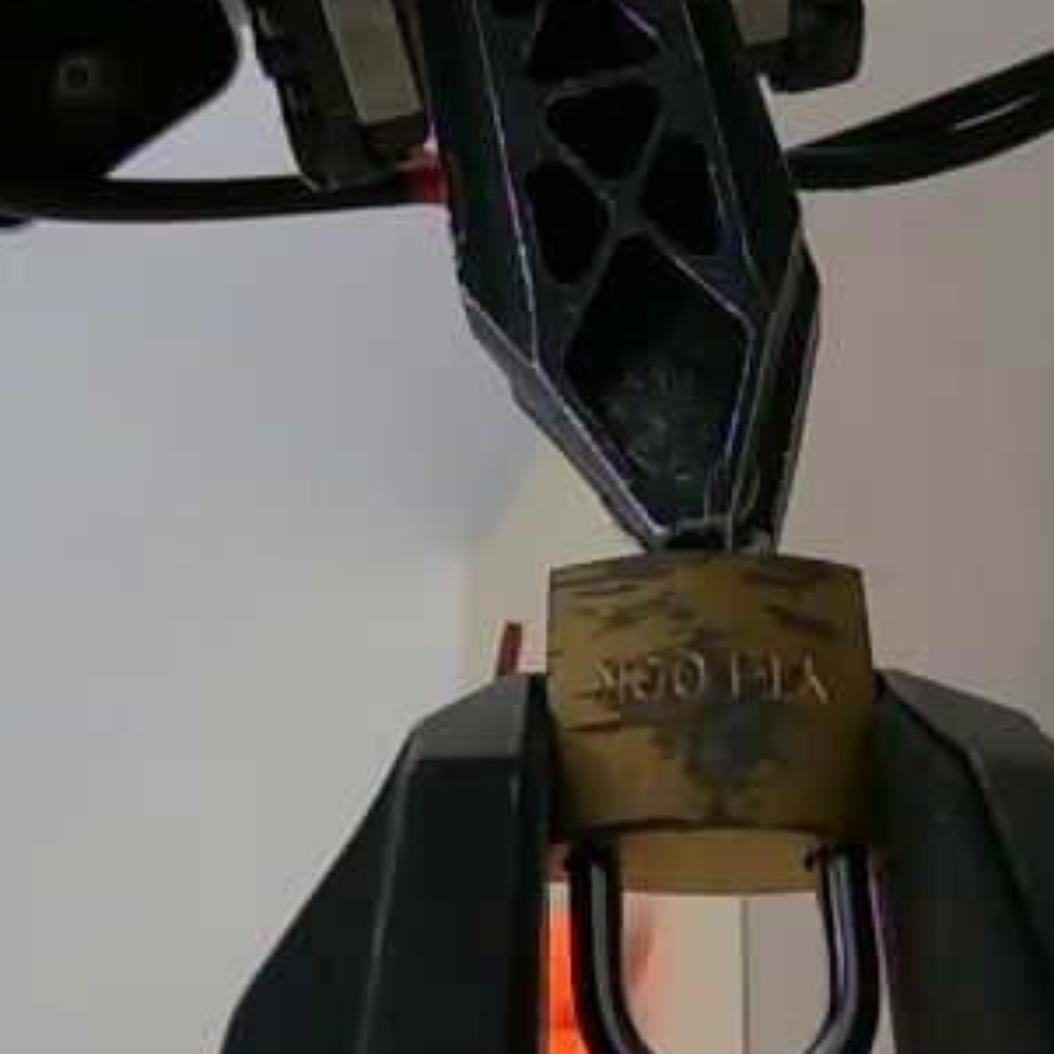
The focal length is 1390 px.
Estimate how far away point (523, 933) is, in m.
0.07
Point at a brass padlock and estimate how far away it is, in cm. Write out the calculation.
Location: (712, 684)
Endpoints: (710, 555), (710, 894)
Span in the image = 894 - 555 = 339 px
Physical span ≈ 2.5 cm
Distance = focal length * physical span / span in the image = 1390 * 2.5 / 339 = 10.3 cm
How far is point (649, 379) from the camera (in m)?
0.11
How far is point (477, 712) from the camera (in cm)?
9.2
